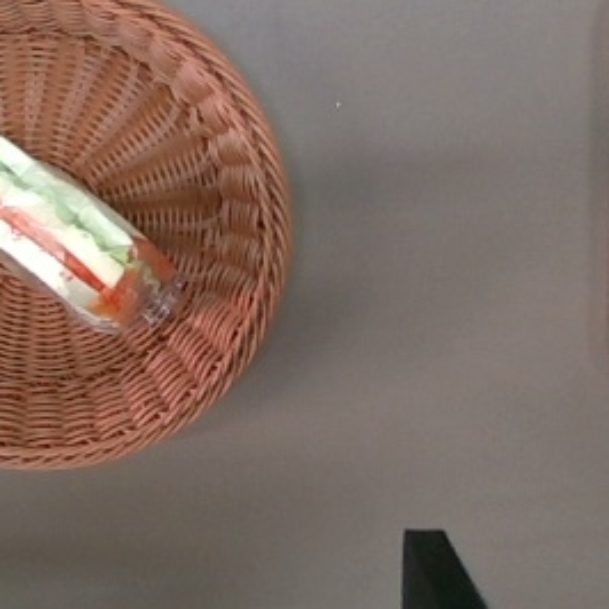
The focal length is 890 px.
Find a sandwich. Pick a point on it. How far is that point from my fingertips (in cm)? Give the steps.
Where the fingertips would meet: pixel (135, 506), depth ~ 16.3 cm
Sandwich: pixel (53, 225), depth ~ 45.4 cm
Forward = object depth - fingertip depth = 45.4 - 16.3 = 29.1 cm
Right of the fingertips ~ -6.3 cm
Down from the fingertips ~ -5.0 cm
Total distance = sqrt(forward**2 + right**2 + down**2) = sqrt(29.1**2 + (-6.3)**2 + (-5.0)**2) = 30.2 cm
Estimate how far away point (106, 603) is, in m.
0.62
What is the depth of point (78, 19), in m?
0.50
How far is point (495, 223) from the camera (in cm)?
56.3
